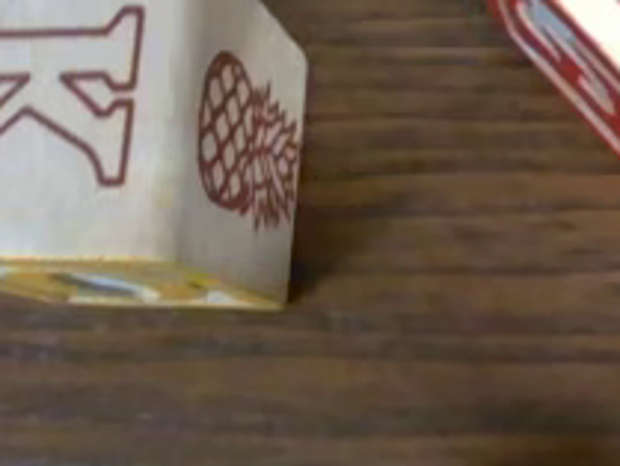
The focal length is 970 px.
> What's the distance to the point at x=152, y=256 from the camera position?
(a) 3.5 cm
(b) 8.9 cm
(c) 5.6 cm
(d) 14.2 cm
b
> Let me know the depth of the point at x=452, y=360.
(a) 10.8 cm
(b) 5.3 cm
a
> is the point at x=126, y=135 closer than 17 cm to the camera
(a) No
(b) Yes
b
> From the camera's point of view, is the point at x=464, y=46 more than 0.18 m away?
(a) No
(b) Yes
a
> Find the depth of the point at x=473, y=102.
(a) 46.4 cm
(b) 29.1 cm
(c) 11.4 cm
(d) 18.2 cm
c
